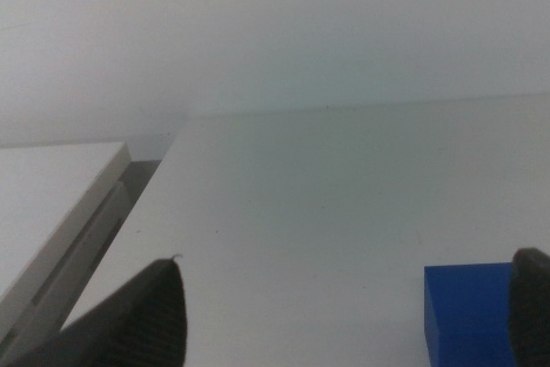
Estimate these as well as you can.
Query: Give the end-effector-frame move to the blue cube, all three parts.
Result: I can touch the blue cube with my fingertips by moving 0.068 m to the right, 0.101 m down and 0.127 m forward.
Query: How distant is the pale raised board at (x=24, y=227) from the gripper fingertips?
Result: From the fingertips, the distance to the pale raised board comes to 0.437 m.
